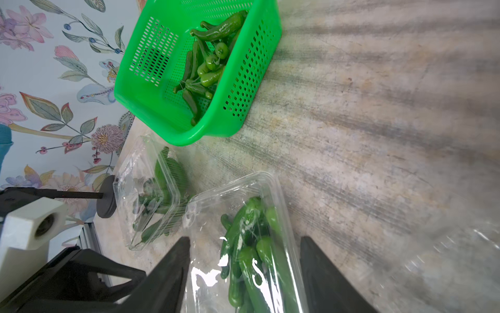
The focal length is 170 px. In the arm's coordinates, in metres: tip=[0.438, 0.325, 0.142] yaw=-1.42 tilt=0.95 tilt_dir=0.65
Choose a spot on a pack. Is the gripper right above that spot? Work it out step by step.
Pack: pixel (244, 257)
Going straight down, the gripper lands at: (308, 232)
Offset right in the image ≈ -0.053 m
Offset up in the image ≈ -0.021 m
Image right, in the arm's axes = (cos(yaw), sin(yaw)) = (cos(-1.42), sin(-1.42)) = (0.150, -0.989)
Image up, in the arm's axes = (-sin(yaw), cos(yaw)) = (0.989, 0.150)
Move = offset right × image right + offset up × image up = -0.053 × (0.150, -0.989) + (-0.021) × (0.989, 0.150) = (-0.029, 0.049) m
New position = tip + move = (0.438, 0.325) + (-0.029, 0.049) = (0.409, 0.374) m
Distance to move = √((-0.029)² + 0.049²) = 0.057 m
Lined up (within 0.02 m)? 0.057 ≥ 0.02, so no
